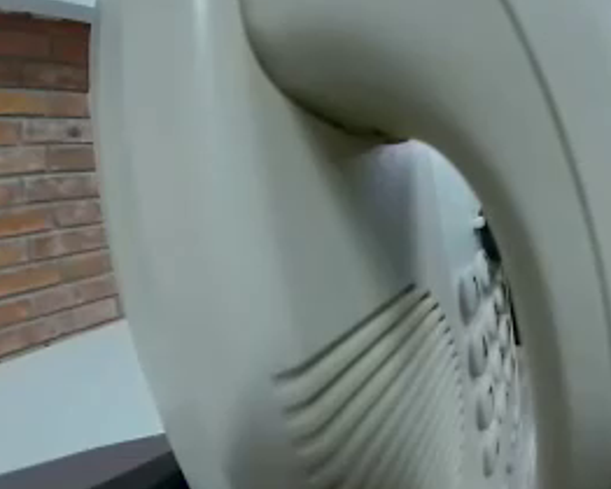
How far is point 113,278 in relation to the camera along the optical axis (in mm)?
852

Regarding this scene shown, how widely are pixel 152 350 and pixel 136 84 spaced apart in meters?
0.04

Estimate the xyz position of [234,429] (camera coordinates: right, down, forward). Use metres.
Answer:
(-0.012, 0.028, 0.052)

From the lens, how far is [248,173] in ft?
0.17

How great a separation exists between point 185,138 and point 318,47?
24 mm

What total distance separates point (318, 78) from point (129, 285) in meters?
0.05

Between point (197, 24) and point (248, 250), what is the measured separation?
35 millimetres

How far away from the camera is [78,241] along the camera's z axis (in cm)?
77.7

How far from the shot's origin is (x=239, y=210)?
0.05 m

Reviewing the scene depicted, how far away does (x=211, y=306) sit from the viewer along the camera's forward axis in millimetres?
52

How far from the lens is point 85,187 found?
774mm

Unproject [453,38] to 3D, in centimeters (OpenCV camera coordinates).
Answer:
(1.8, -2.8, 4.0)

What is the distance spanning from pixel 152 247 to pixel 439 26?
5.2 cm

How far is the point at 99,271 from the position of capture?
82.3 centimetres

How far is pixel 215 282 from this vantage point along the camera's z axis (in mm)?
51

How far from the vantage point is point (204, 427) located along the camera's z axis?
0.06 meters

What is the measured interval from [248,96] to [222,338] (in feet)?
0.12

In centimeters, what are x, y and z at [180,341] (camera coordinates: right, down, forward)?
(-2.0, 1.5, 5.4)
